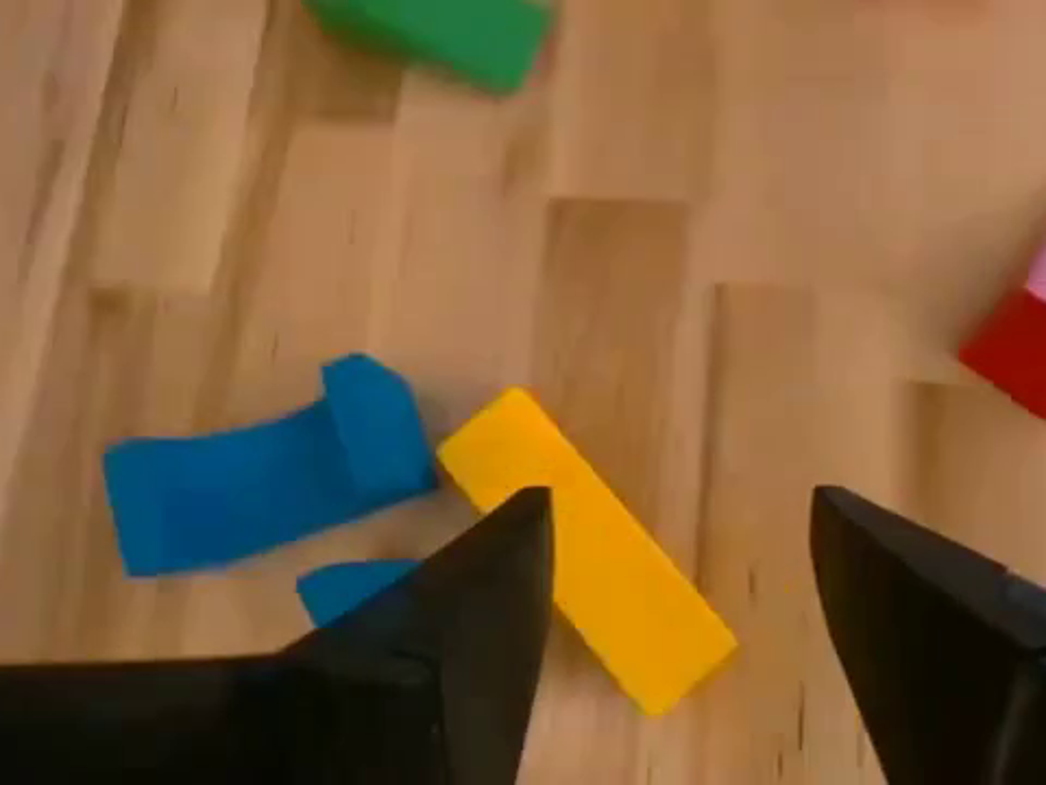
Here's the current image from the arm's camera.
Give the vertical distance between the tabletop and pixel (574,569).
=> It's 1.6 cm up.
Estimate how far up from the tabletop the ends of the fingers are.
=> I'd estimate 6.1 cm.
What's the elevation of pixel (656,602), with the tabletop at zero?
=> Its height is 1.6 cm.
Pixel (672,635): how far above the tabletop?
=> Its height is 1.5 cm.
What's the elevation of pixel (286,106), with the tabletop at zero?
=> It's 0.0 cm up.
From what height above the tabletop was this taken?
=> It's 17.2 cm up.
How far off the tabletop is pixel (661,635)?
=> Its height is 1.6 cm.
